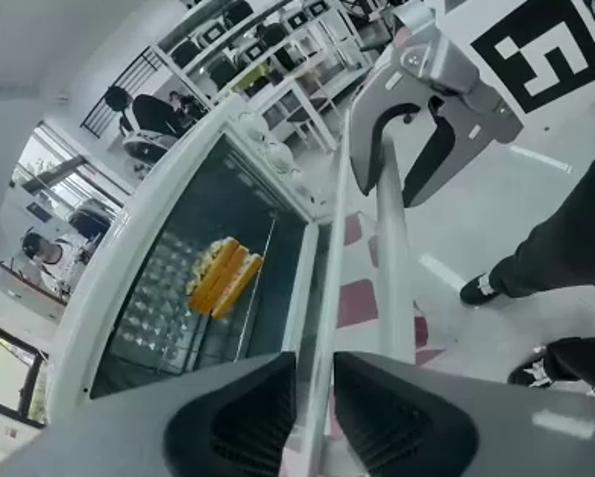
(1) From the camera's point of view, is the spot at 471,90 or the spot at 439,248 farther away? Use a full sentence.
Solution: In this photo, of the spot at 439,248 and the spot at 471,90, the more distant one is the spot at 439,248.
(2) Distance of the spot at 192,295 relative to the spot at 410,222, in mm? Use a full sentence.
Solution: The 3D distance between the spot at 410,222 and the spot at 192,295 comes to 1148 millimetres.
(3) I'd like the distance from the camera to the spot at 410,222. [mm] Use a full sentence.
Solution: In camera coordinates, the spot at 410,222 has a depth of 1142 millimetres.
